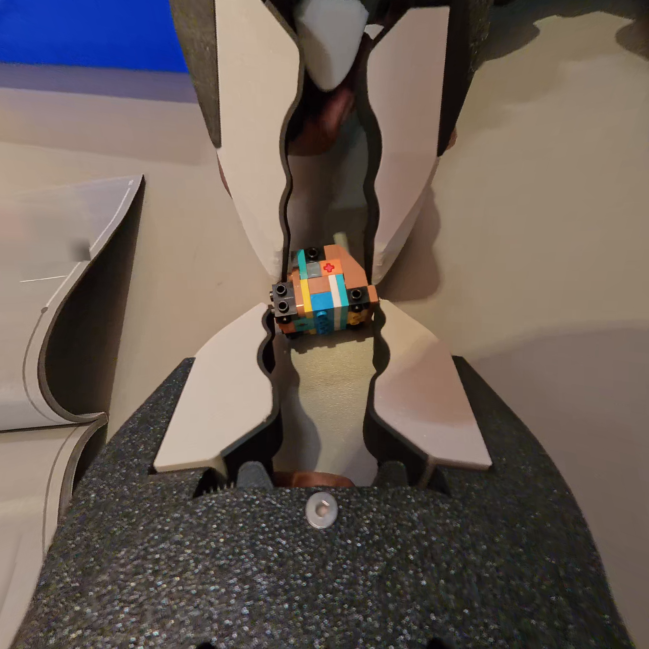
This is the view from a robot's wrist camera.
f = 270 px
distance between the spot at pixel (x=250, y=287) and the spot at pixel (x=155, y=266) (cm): 6.6
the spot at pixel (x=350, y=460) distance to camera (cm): 13.2
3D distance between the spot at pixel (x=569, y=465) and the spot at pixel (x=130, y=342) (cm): 23.4
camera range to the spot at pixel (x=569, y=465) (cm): 12.3
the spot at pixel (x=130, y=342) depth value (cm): 16.1
